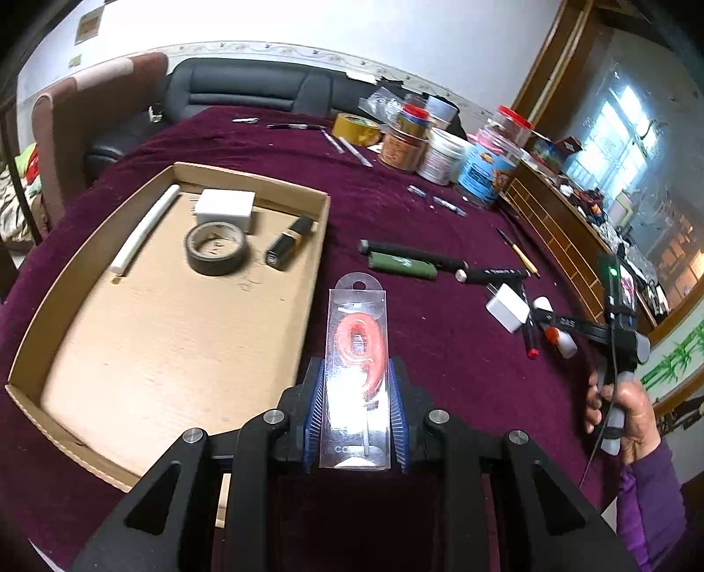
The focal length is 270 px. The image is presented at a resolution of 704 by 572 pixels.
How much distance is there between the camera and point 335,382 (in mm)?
108

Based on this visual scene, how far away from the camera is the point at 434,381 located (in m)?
0.213

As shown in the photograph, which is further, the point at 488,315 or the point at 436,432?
the point at 488,315

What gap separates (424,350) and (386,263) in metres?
0.097

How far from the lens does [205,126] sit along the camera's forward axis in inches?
15.49

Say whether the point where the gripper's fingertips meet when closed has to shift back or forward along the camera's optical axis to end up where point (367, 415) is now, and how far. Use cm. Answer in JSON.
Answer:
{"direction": "back", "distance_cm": 3.1}

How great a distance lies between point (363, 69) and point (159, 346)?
1.716 metres

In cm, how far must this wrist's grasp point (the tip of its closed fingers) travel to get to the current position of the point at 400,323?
12.0

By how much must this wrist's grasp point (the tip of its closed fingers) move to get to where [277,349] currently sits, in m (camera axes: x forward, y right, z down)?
(0.056, -0.054, 0.003)

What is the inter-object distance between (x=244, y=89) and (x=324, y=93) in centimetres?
42.3

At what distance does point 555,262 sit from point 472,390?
0.414 metres

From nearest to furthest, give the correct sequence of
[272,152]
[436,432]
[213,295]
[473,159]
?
[436,432]
[213,295]
[272,152]
[473,159]

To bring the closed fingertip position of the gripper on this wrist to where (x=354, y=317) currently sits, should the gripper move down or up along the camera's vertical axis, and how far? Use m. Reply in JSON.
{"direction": "up", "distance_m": 0.025}

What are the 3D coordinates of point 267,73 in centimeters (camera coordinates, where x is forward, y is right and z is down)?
(97.8, -44.1, -114.7)

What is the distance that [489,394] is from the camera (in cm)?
22.1

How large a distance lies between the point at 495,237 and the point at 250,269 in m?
0.424

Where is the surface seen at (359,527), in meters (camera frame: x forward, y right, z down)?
(0.123, 0.003, 0.143)

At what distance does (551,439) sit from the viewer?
0.205 meters

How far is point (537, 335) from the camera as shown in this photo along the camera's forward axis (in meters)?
0.305

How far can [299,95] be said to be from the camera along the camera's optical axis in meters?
1.079

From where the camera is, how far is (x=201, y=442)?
0.205ft

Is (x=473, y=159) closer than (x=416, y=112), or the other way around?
(x=416, y=112)

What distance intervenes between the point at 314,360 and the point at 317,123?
61.9 cm

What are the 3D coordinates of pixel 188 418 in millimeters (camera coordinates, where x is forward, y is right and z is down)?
(134, -103, 75)

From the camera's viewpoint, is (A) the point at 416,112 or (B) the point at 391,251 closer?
(B) the point at 391,251

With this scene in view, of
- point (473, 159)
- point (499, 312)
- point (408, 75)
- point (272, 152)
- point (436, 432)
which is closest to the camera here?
point (436, 432)

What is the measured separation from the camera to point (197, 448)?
2.35 inches
